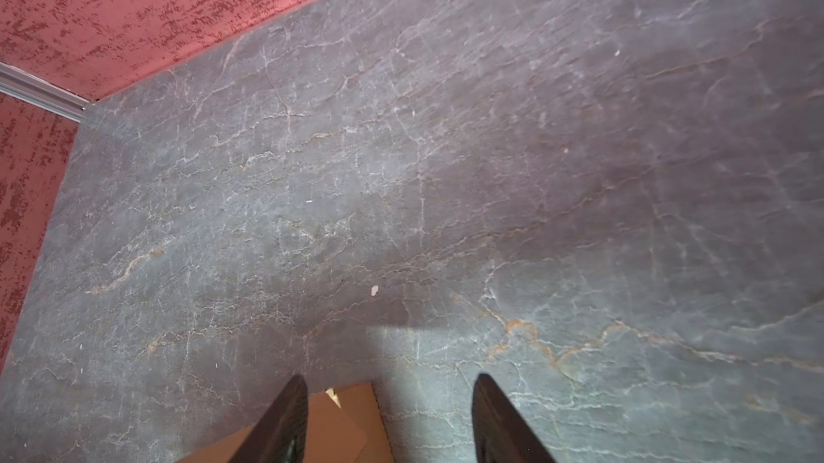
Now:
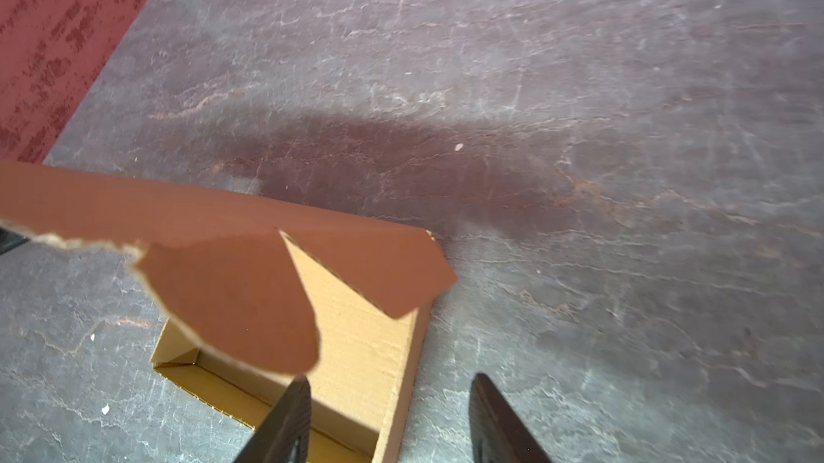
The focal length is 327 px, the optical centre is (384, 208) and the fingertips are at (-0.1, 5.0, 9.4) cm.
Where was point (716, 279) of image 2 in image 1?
[704, 452]
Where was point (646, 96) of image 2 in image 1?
[562, 191]
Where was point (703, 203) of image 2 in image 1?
[662, 337]
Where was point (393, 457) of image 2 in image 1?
out of view
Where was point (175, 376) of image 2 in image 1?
out of view
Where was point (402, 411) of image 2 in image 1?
out of view
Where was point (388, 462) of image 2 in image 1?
out of view
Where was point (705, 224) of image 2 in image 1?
[672, 367]
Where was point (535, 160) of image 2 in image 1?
[457, 297]
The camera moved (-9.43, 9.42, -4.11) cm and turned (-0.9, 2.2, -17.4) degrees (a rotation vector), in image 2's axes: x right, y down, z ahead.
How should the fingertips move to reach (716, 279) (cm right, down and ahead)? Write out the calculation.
In image 1: (704, 452)
Lens distortion: small
Corrected for the turn = (704, 452) rotated by (0.9, -2.2, 17.4) degrees = (595, 515)
Shift in y = 515 - 279 = 236 px
Pixels from centre = 515 - 208 = 307 px
Depth = (focal length * move down - pixels from centre * move ahead) / shift = (327 * 9.42 - 307 * (-4.11)) / 236 = (3080.34 - (-1261.77)) / 236 = 4342.11 / 236 = 18.4 cm
Right of the camera ≈ 18.8 cm
Down from the camera ≈ 3.8 cm
From the fingertips = (right, down, depth) - fingertips = (18.8, 3.8, 18.4) - (-0.1, 5.0, 9.4) = (18.9, -1.2, 9.0) cm
Between the fingers? no
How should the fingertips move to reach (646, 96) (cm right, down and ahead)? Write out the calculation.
In image 1: (562, 191)
Lens distortion: small
Corrected for the turn = (562, 191) rotated by (0.9, -2.2, 17.4) degrees = (544, 237)
Shift in y = 237 - 96 = 141 px
Pixels from centre = 237 - 208 = 29 px
Depth = (focal length * move down - pixels from centre * move ahead) / shift = (327 * 9.42 - 29 * (-4.11)) / 141 = (3080.34 - (-119.19)) / 141 = 3199.53 / 141 = 22.7 cm
Right of the camera ≈ 18.2 cm
Down from the camera ≈ -7.3 cm
From the fingertips = (right, down, depth) - fingertips = (18.2, -7.3, 22.7) - (-0.1, 5.0, 9.4) = (18.3, -12.3, 13.3) cm
Between the fingers? no
